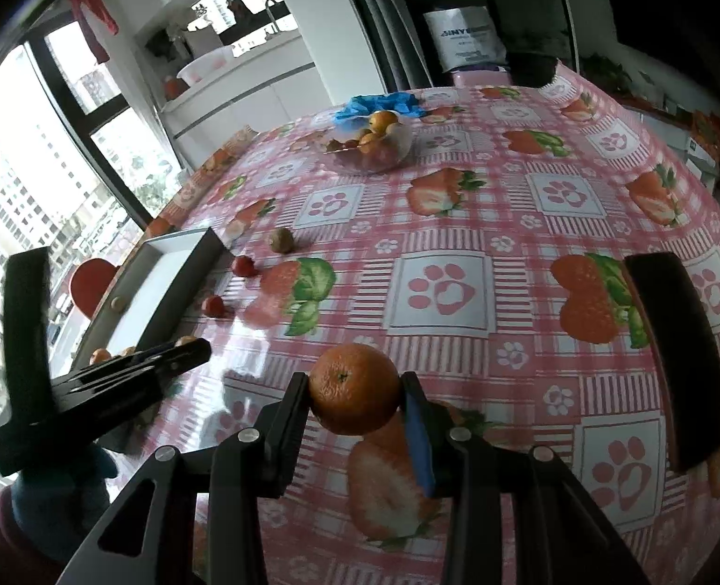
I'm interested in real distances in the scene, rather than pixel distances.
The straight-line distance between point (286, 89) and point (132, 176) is 125 centimeters.
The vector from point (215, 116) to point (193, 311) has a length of 168 centimeters.
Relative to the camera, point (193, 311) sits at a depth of 28 centimeters.
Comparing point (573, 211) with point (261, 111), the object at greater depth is point (261, 111).
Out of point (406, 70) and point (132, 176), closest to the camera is point (406, 70).
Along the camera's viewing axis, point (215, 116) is 135 centimeters out.
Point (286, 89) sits 122 centimeters from the camera.
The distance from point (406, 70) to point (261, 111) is 85 centimeters.
